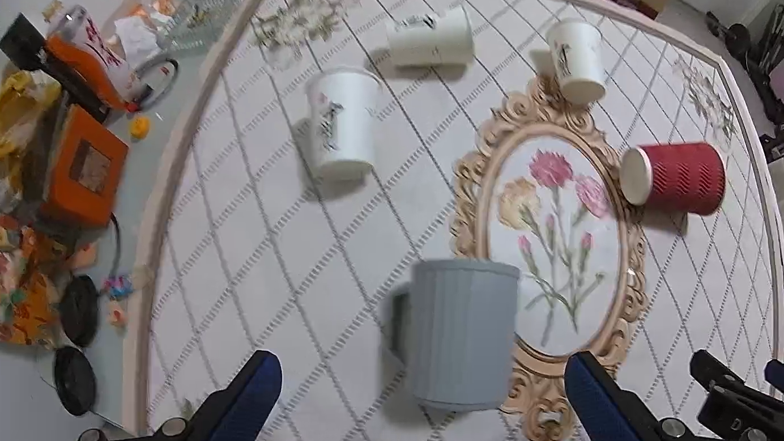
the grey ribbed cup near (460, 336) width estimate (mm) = 76
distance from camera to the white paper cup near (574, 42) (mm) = 315
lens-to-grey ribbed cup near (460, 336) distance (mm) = 219
